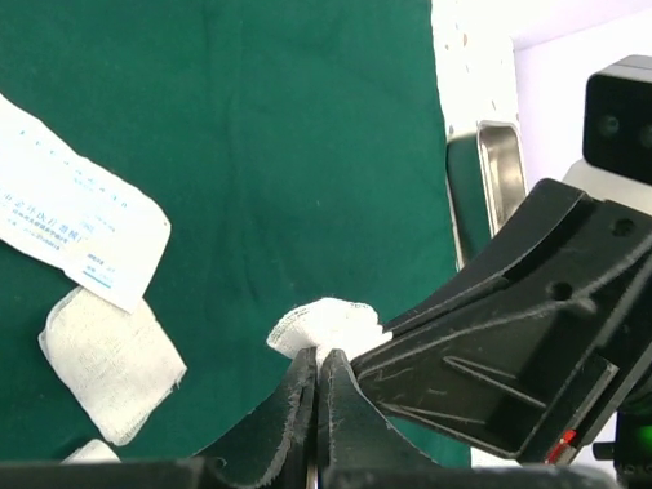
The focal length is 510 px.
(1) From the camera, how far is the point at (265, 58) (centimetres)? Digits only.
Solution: 32.5
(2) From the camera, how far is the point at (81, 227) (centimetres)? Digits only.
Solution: 21.7
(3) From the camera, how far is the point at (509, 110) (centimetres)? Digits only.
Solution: 75.4
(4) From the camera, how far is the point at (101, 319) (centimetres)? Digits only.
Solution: 22.0
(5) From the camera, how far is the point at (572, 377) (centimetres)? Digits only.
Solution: 17.5
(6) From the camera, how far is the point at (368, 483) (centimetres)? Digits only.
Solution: 3.2
